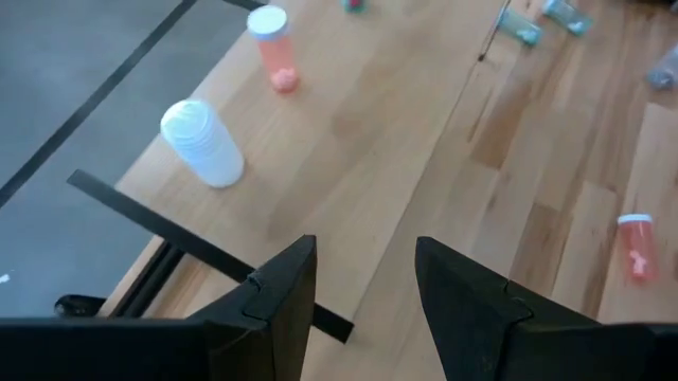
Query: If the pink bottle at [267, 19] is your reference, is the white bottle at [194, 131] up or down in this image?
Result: down
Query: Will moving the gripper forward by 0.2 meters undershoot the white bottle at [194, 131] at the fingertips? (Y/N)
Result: N
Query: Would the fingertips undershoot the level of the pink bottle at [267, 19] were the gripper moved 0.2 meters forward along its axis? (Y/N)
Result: N
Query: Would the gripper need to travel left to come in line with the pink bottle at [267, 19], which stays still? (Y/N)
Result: Y
